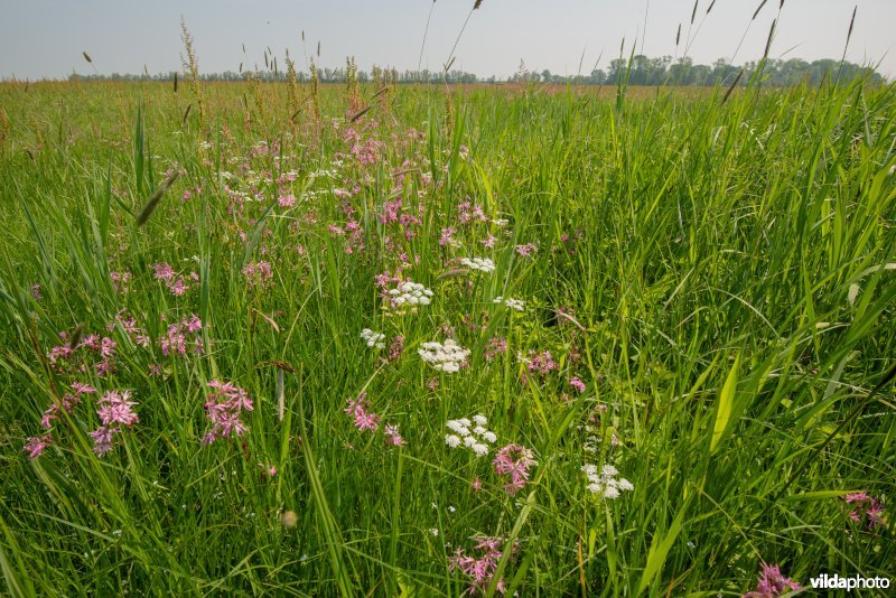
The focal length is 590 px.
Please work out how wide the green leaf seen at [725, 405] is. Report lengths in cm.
~1.4 cm
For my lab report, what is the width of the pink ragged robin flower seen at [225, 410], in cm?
~4.1 cm
